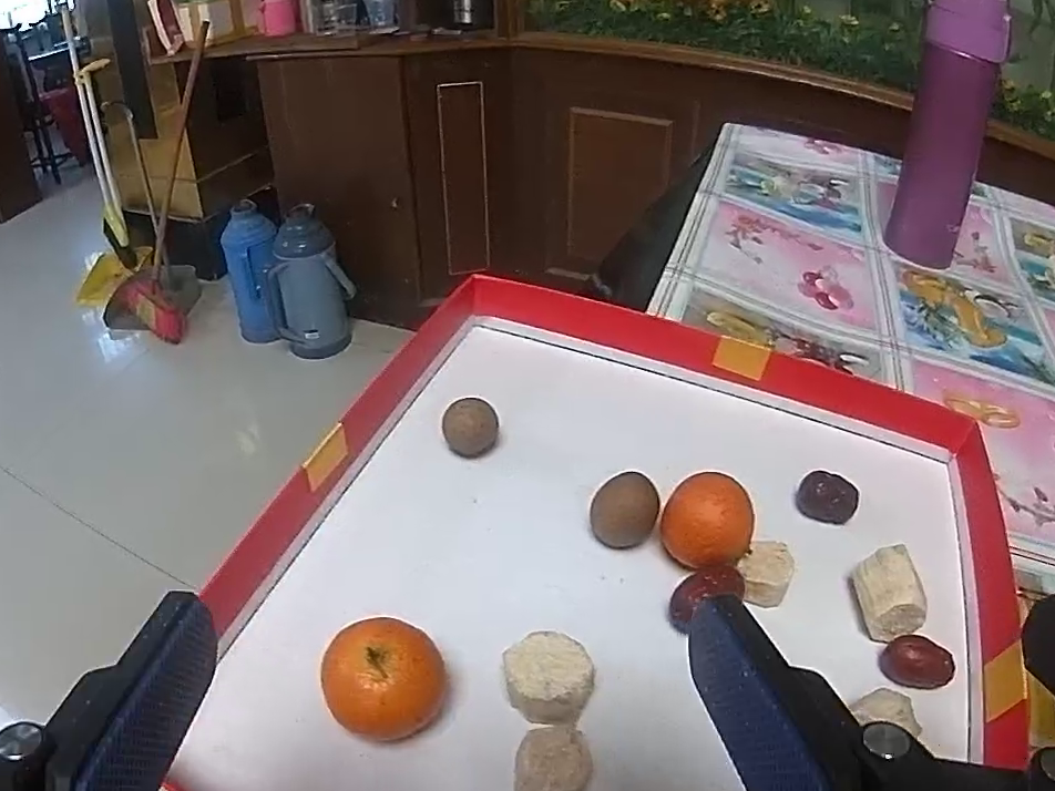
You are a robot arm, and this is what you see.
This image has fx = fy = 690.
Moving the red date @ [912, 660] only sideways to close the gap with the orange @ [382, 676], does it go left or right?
left
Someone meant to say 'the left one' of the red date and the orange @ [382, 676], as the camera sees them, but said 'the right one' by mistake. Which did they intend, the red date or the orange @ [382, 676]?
the orange
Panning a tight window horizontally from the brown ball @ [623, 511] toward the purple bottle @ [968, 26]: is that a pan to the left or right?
right
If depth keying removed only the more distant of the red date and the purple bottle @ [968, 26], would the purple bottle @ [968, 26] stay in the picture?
no
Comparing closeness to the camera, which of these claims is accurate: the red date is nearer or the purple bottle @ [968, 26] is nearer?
the red date is nearer
